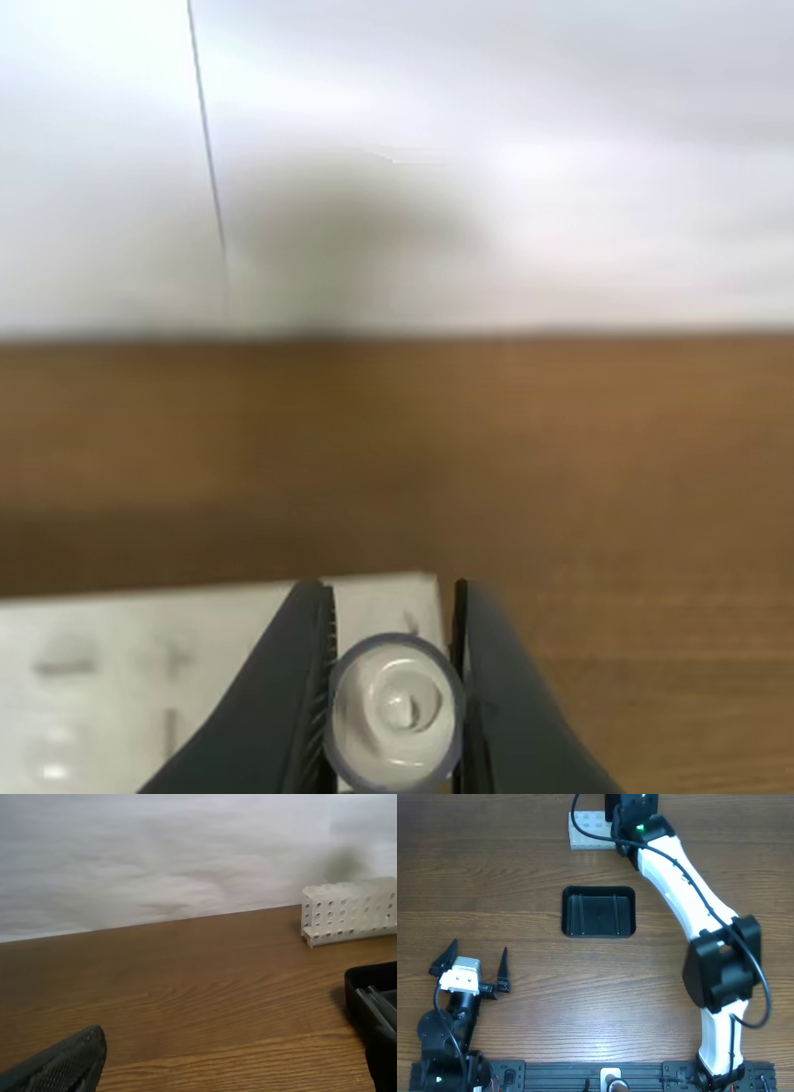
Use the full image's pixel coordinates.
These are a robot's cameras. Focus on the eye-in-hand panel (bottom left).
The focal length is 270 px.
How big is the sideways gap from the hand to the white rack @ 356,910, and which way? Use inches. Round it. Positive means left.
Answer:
-8
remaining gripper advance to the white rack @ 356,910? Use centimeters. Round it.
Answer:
38
